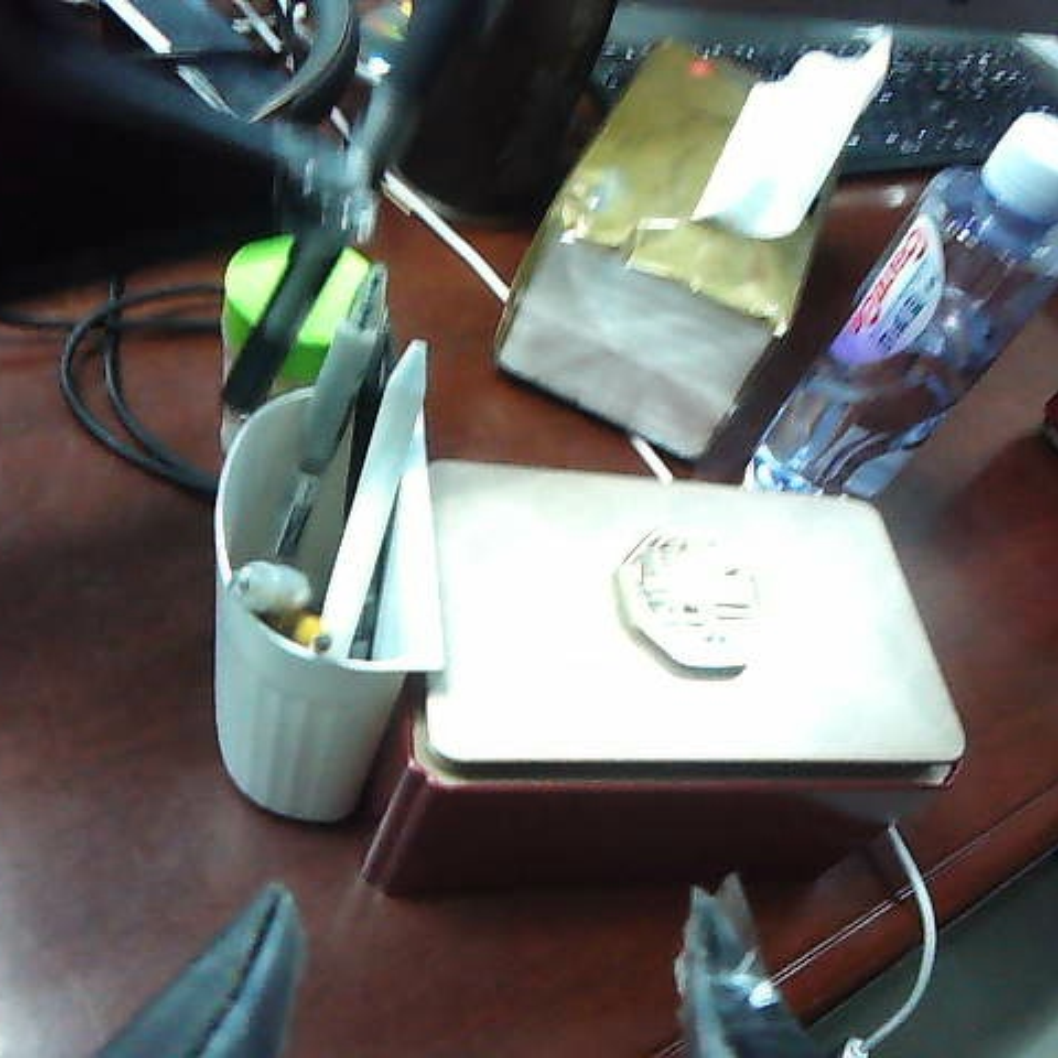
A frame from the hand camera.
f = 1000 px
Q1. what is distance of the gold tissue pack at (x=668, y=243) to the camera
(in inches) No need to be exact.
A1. 15

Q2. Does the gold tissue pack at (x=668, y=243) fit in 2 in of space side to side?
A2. no

